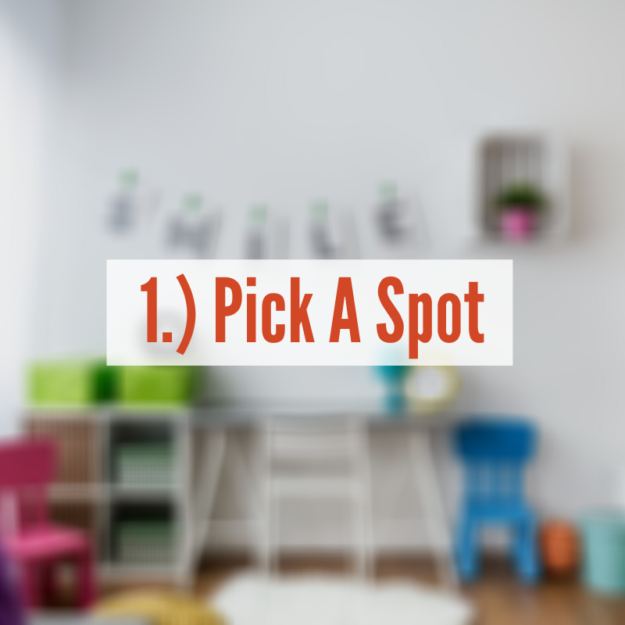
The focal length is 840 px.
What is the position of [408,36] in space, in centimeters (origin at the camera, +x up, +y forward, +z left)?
(128, 389, -45)

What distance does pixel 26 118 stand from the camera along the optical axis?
11.8ft

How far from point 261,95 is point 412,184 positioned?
813mm

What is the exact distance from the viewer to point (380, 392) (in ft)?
12.7

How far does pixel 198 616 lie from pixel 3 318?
170cm

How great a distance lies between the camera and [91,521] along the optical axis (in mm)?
3496

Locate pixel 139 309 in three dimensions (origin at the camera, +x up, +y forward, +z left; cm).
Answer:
(1, 388, 80)

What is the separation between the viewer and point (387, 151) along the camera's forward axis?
3.88m

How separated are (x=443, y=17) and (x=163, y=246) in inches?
65.8

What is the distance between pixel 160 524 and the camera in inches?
140

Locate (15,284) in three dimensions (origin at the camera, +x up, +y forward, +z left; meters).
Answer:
(0.12, 3.57, 1.26)

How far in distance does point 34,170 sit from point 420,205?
1741mm

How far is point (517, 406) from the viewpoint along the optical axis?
3844 mm

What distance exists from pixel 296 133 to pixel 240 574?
78.0 inches

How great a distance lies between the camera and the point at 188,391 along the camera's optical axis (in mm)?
3586

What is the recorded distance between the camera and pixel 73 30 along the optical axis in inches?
154

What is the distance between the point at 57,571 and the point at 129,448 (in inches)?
21.7

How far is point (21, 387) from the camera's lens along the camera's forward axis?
366 cm
